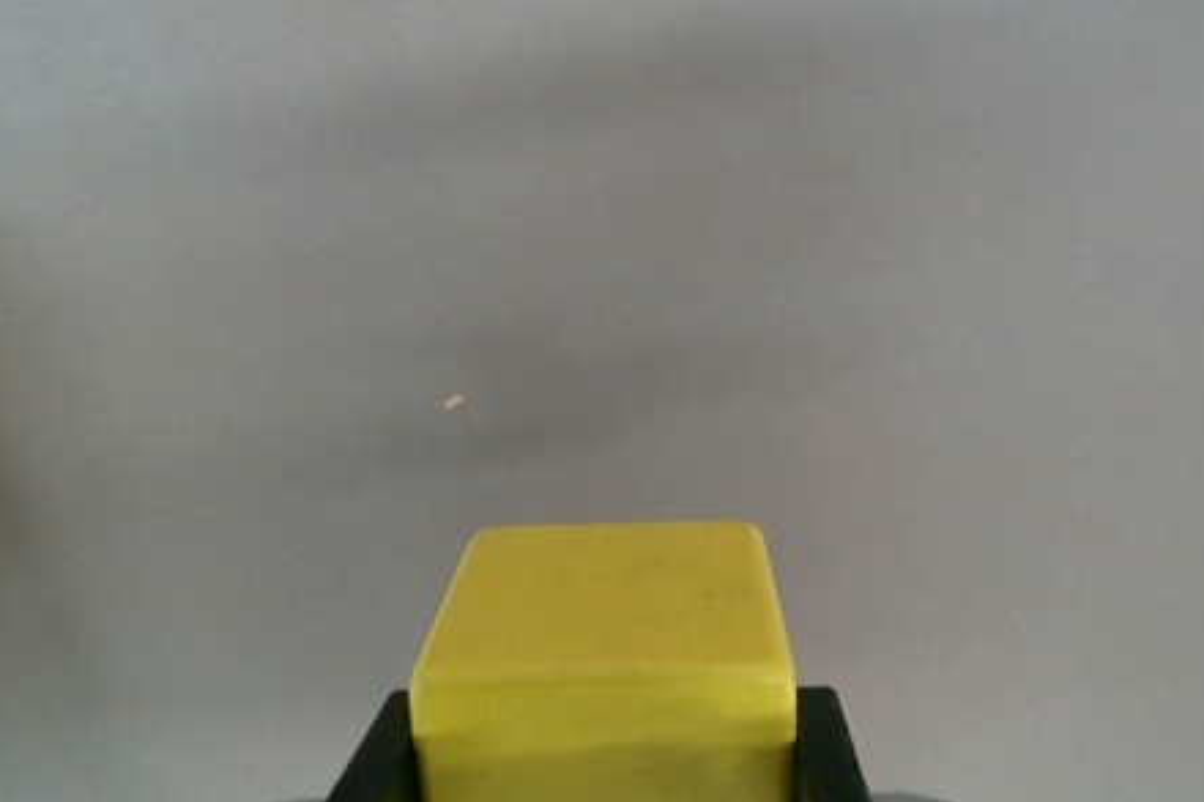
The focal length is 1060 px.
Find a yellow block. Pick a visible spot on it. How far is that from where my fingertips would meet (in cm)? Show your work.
Where the fingertips would meet: pixel (612, 737), depth ~ 16.4 cm
Yellow block: pixel (606, 682), depth ~ 12.9 cm
Forward = object depth - fingertip depth = 12.9 - 16.4 = -3.5 cm
Right of the fingertips ~ 0.1 cm
Down from the fingertips ~ -1.9 cm
Straight-line distance = sqrt(forward**2 + right**2 + down**2) = sqrt((-3.5)**2 + 0.1**2 + (-1.9)**2) = 4.0 cm
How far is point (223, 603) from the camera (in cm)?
50.6
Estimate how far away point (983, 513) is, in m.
0.435
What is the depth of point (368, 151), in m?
0.416
